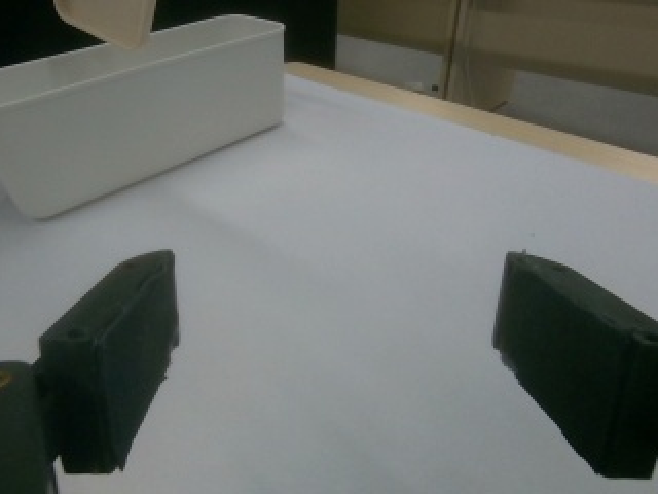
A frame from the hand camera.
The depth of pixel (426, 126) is 0.447 meters.
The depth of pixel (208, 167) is 0.391 meters.
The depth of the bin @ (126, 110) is 0.330 meters.
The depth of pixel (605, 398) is 0.073 meters.
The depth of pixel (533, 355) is 0.091 meters.
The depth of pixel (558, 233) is 0.310 meters.
